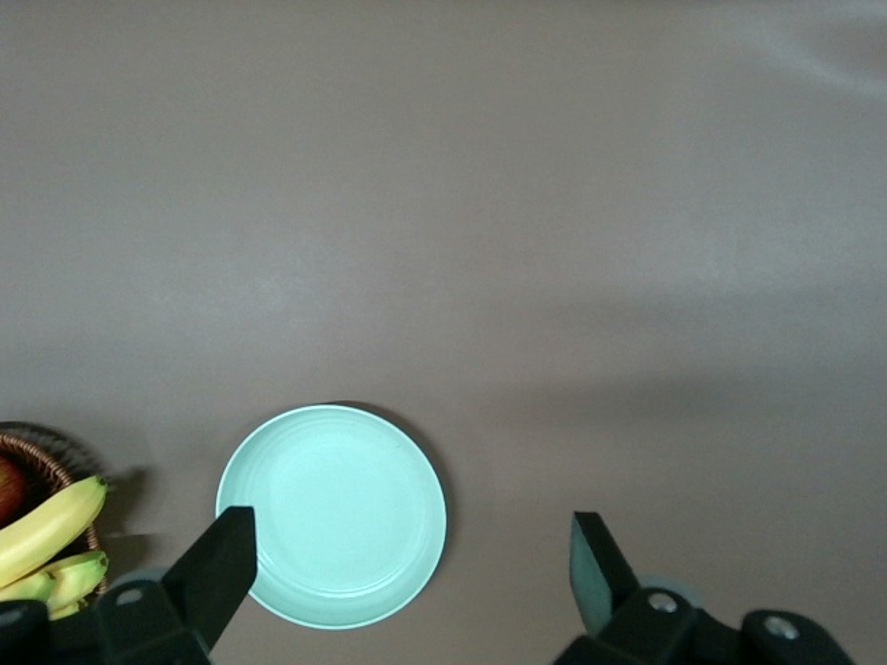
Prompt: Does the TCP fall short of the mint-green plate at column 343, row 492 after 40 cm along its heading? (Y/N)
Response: N.

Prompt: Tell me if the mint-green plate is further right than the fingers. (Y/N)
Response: N.

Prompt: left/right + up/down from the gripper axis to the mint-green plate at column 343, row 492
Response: 8.4 cm to the left / 10.2 cm down.

